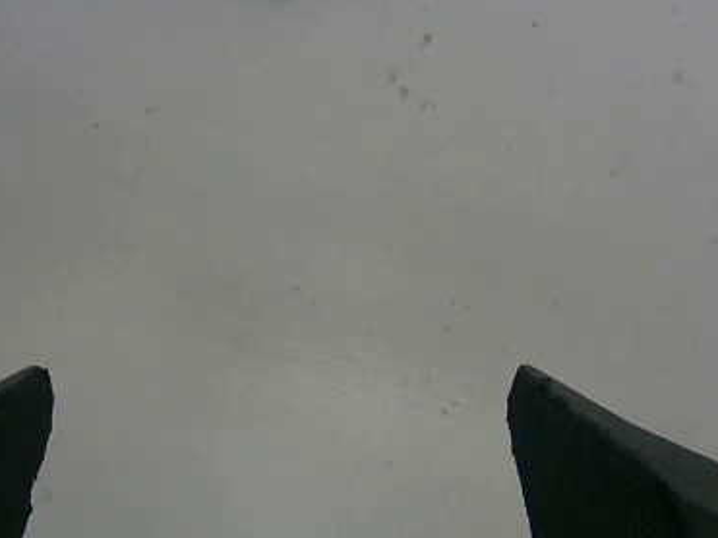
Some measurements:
Operator: Checking: how far is the point at (438, 192) from my camera right now? Report lengths in cm. Reply in plain English.
Robot: The image puts the point at (438, 192) at a depth of 43.0 centimetres.
Operator: Checking: how far is the point at (268, 115) from my camera right now? Report lengths in cm. Reply in plain English.
Robot: The image puts the point at (268, 115) at a depth of 41.6 centimetres.
Operator: Checking: how far is the point at (676, 2) from my camera right now? Report lengths in cm. Reply in plain English.
Robot: The image puts the point at (676, 2) at a depth of 49.8 centimetres.
Operator: Checking: how far is the point at (260, 426) from my camera right now? Report lengths in cm. Reply in plain English.
Robot: The image puts the point at (260, 426) at a depth of 37.7 centimetres.
Operator: Checking: how far is the point at (161, 269) from my camera right now? Report lengths in cm. Reply in plain English.
Robot: The image puts the point at (161, 269) at a depth of 38.3 centimetres.
Operator: Checking: how far is the point at (666, 339) from my camera right now? Report lengths in cm. Reply in plain English.
Robot: The image puts the point at (666, 339) at a depth of 44.2 centimetres.
Operator: Please tell me the depth of the point at (494, 91) as seen from the camera. Report lengths in cm. Reply in plain English.
Robot: The image puts the point at (494, 91) at a depth of 45.3 centimetres.
Operator: how far is it the point at (494, 91) to the point at (676, 2)
Report lengths in cm. Reply in plain English.
Robot: distance from the point at (494, 91) to the point at (676, 2) is roughly 14.7 centimetres
